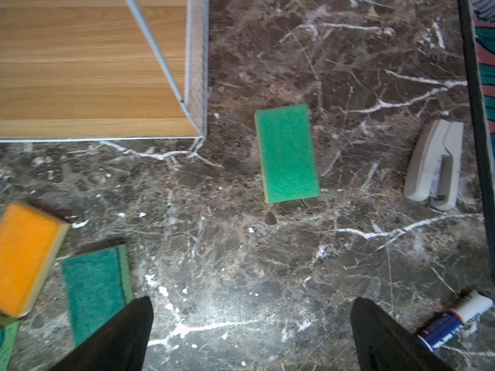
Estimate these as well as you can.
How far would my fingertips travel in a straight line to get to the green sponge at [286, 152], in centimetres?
21.1 centimeters

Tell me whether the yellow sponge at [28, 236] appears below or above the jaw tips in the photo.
above

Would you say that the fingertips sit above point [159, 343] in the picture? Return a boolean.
true

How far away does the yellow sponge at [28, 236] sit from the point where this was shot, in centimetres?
26.4 centimeters

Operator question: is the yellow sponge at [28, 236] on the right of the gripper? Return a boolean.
false

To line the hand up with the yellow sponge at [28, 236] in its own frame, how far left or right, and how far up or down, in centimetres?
left 28.3 centimeters / down 7.8 centimeters

